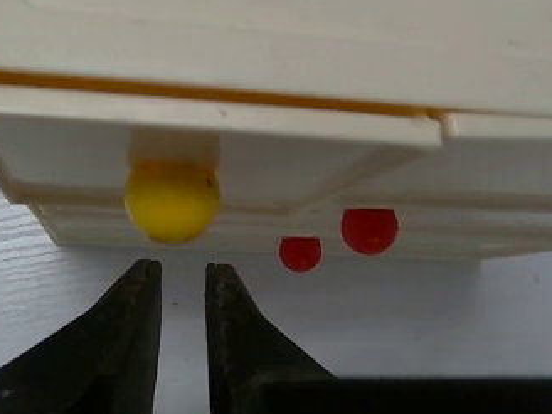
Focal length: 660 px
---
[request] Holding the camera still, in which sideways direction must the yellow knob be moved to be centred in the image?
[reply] right
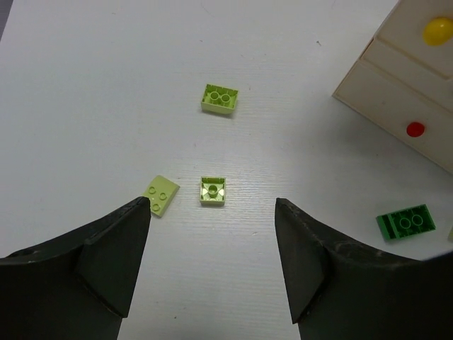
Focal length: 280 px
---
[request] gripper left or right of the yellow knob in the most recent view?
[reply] left
